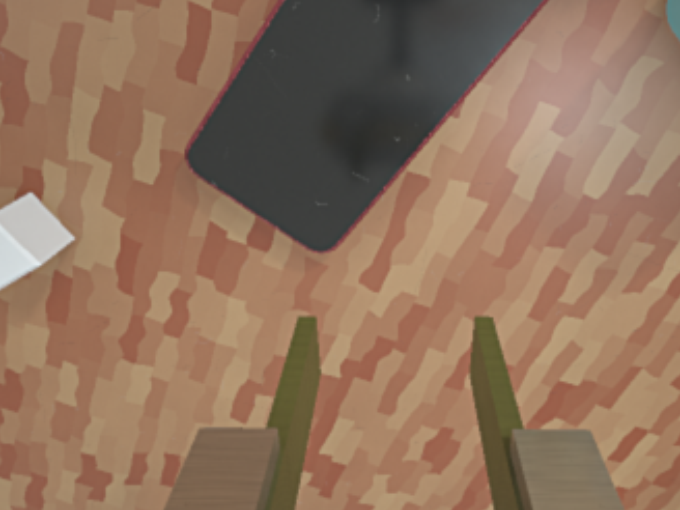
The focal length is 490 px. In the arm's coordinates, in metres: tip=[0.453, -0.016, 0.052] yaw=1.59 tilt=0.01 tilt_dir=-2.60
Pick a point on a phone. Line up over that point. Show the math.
Phone: pixel (380, 34)
Where the gripper would land: (397, 216)
Offset right in the picture: about -0.007 m
Offset up in the picture: about 0.077 m
Picture right, in the arm's axes = (cos(yaw), sin(yaw)) = (cos(1.59), sin(1.59)) = (-0.019, 1.000)
Picture up, in the arm's axes = (-sin(yaw), cos(yaw)) = (-1.000, -0.019)
Move = offset right * picture right + offset up * picture up = -0.007 * (-0.019, 1.000) + 0.077 * (-1.000, -0.019) = (-0.077, -0.008) m
Goal = tip + move = (0.453, -0.016) + (-0.077, -0.008) = (0.376, -0.024) m
Length of the move = sqrt((-0.077)^2 + (-0.008)^2) = 0.077 m
Lined up before moving (within 0.02 m)? 0.077 >= 0.02, so no
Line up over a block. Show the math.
Block: pixel (11, 241)
Where the gripper would land: (397, 216)
Offset right in the picture: about -0.153 m
Offset up in the picture: about 0.001 m
Picture right, in the arm's axes = (cos(yaw), sin(yaw)) = (cos(1.59), sin(1.59)) = (-0.019, 1.000)
Picture up, in the arm's axes = (-sin(yaw), cos(yaw)) = (-1.000, -0.019)
Move = offset right * picture right + offset up * picture up = -0.153 * (-0.019, 1.000) + 0.001 * (-1.000, -0.019) = (0.002, -0.153) m
Goal = tip + move = (0.453, -0.016) + (0.002, -0.153) = (0.455, -0.169) m
Length of the move = sqrt(0.002^2 + (-0.153)^2) = 0.153 m
Lined up before moving (within 0.02 m)? 0.153 >= 0.02, so no
